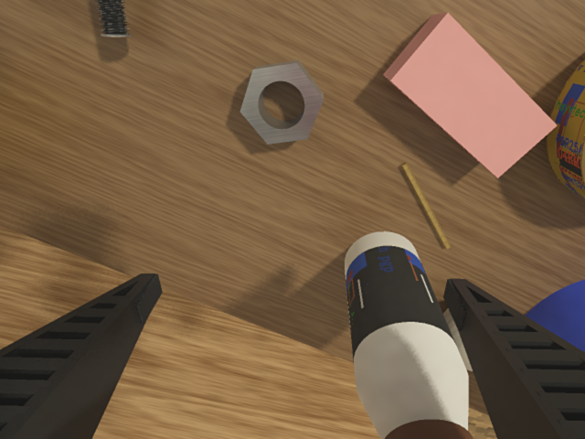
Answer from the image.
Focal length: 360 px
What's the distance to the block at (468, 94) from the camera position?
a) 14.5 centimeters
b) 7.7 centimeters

a) 14.5 centimeters

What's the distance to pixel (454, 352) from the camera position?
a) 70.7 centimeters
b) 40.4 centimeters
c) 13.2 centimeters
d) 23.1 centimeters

c) 13.2 centimeters

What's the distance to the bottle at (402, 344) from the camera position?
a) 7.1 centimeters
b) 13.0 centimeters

b) 13.0 centimeters

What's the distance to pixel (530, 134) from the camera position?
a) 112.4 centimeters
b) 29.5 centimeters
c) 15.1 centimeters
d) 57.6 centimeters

c) 15.1 centimeters

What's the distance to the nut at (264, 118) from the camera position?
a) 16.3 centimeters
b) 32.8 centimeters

a) 16.3 centimeters

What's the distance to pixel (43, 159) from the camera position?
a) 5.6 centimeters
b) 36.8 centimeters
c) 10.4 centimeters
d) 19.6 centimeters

d) 19.6 centimeters

